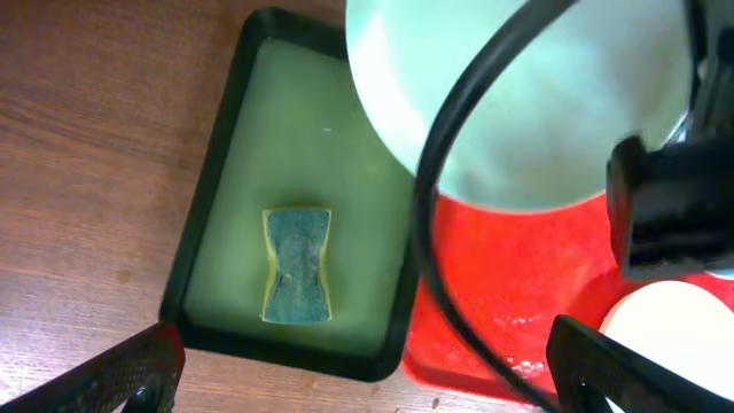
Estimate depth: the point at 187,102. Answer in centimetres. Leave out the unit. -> 31.7
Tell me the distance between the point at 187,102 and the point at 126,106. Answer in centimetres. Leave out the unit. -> 4.8
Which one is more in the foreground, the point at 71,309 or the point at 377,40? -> point at 377,40
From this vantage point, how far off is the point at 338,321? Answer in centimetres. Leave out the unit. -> 32.3
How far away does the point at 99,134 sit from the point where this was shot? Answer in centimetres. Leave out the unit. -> 30.2
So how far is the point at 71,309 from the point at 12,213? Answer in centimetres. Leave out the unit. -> 8.7
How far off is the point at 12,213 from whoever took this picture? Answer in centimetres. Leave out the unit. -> 28.7
